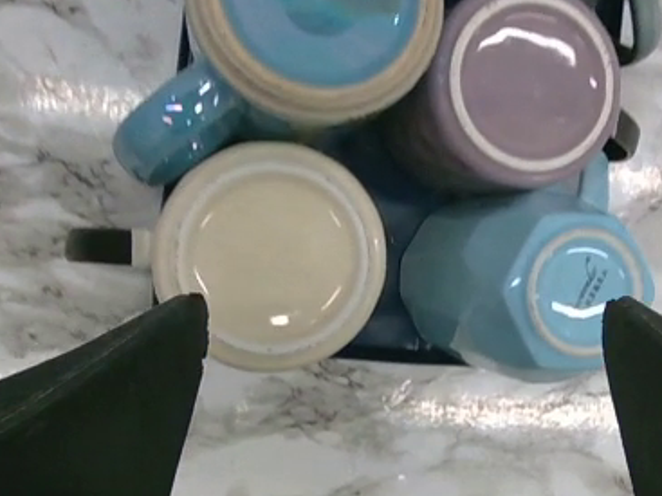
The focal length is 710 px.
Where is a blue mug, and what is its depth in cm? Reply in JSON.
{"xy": [509, 278], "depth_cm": 25.2}
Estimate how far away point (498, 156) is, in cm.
27.4
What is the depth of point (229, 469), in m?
0.333
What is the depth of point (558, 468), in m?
0.380
